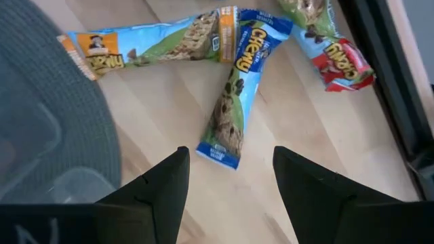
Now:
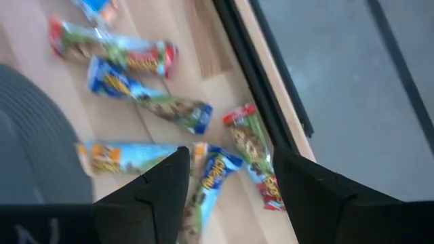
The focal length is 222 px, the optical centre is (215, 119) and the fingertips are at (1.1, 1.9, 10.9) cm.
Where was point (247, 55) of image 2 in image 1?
out of view
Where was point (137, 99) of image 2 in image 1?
out of view
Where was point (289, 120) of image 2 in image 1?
out of view
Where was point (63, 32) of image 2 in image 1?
out of view
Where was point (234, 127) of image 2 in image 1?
out of view
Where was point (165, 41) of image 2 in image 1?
out of view
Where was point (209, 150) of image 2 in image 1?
[240, 17]
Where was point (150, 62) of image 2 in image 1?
out of view
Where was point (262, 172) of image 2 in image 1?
[324, 38]
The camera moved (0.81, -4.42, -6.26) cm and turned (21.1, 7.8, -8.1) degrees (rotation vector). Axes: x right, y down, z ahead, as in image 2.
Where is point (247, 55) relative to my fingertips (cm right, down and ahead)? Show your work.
Match in image 1: out of view, so can't triangulate
Depth by eye ≈ 25.5 cm
Right of the camera = (x - centre x) * depth / focal length = (247 - 215) * 25.5 / 222 = 3.7 cm
Down from the camera = (y - centre y) * depth / focal length = (55 - 119) * 25.5 / 222 = -7.4 cm
From the fingertips = (right, down, depth) - fingertips = (3.7, -7.4, 25.5) - (1.1, 1.9, 10.9) = (2.6, -9.3, 14.6) cm
Between the fingers? no
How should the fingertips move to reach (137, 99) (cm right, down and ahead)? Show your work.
Match in image 1: out of view, so can't triangulate
Depth by eye ≈ 23.0 cm
Right of the camera = (x - centre x) * depth / focal length = (137 - 215) * 23.0 / 222 = -8.1 cm
Down from the camera = (y - centre y) * depth / focal length = (99 - 119) * 23.0 / 222 = -2.1 cm
From the fingertips = (right, down, depth) - fingertips = (-8.1, -2.1, 23.0) - (1.1, 1.9, 10.9) = (-9.2, -4.0, 12.1) cm
Between the fingers? no
